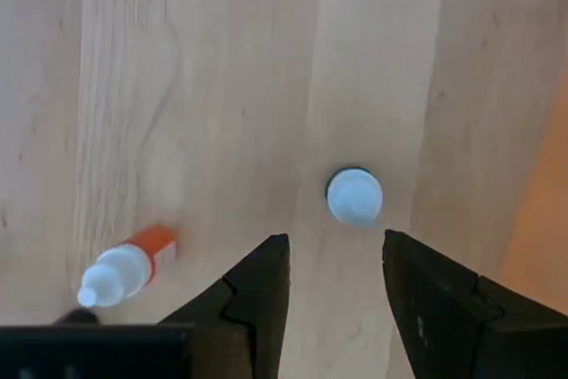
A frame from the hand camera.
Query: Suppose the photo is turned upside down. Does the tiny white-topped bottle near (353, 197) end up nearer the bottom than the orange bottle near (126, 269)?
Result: Yes.
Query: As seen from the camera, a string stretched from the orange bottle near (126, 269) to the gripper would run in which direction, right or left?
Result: Right.
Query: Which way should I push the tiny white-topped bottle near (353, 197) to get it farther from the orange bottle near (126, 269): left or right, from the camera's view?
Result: Right.
